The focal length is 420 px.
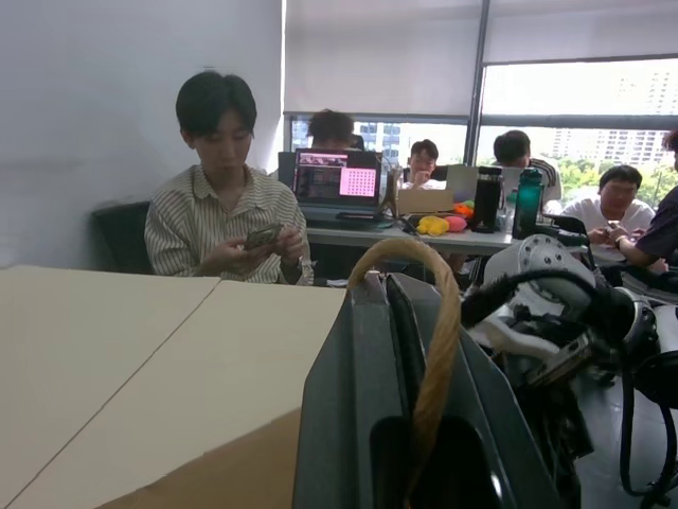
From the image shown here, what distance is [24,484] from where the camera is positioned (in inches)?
12.67

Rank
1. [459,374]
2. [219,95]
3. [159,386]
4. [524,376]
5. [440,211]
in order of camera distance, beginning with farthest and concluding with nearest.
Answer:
[440,211] > [219,95] > [159,386] > [524,376] > [459,374]

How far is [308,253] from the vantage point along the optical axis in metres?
1.02

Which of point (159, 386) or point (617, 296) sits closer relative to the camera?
point (617, 296)

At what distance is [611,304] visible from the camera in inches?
11.73

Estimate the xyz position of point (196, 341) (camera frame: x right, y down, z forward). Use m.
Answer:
(-0.191, 0.115, 0.561)

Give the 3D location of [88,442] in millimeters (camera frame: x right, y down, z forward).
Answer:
(-222, 166, 368)

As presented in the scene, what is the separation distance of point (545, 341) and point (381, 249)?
243 millimetres

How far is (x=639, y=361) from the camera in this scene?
0.31 m

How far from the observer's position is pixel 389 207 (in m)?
1.33

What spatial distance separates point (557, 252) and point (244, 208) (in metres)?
0.80

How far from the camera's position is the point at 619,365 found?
0.30 metres

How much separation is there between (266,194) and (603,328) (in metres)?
0.85

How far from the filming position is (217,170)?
961 mm

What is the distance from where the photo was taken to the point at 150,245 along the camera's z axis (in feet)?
3.14

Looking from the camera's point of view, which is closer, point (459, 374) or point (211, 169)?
point (459, 374)

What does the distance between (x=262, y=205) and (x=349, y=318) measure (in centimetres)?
97.3

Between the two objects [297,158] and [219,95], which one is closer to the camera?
[219,95]

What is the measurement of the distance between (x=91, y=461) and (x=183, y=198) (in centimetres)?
70.2

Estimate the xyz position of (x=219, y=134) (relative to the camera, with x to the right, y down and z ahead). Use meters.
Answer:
(-0.260, -0.268, 0.913)

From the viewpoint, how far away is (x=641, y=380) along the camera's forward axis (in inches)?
12.51

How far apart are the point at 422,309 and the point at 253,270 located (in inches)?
35.76

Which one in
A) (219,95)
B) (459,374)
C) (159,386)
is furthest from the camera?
(219,95)
